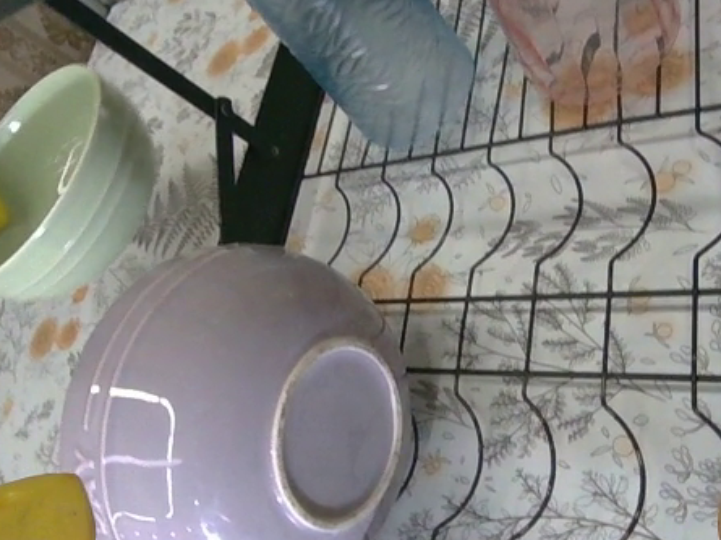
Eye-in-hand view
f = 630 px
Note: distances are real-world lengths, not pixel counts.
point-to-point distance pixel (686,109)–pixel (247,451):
26 centimetres
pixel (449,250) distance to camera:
36 centimetres
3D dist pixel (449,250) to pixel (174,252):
26 centimetres
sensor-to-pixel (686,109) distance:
31 centimetres
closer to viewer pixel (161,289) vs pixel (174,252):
pixel (161,289)
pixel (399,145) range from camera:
38 centimetres
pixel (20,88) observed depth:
80 centimetres
